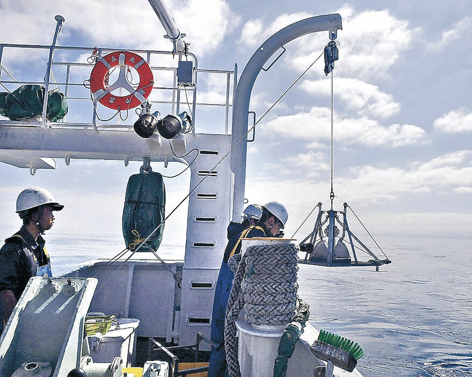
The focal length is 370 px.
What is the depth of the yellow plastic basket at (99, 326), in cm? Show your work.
Opposite edges: (84, 324), (112, 324)
Actual span parallel to the image plane ≈ 26.0 cm
Apparent span = 112 - 84 = 28 px
Depth = focal length * actual span / apparent span = 370 * 26.0 / 28 = 343.6 cm
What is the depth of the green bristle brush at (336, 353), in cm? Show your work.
Opposite edges: (310, 351), (363, 351)
Actual span parallel to the image plane ≈ 23.4 cm
Apparent span = 363 - 310 = 53 px
Depth = focal length * actual span / apparent span = 370 * 23.4 / 53 = 163.4 cm
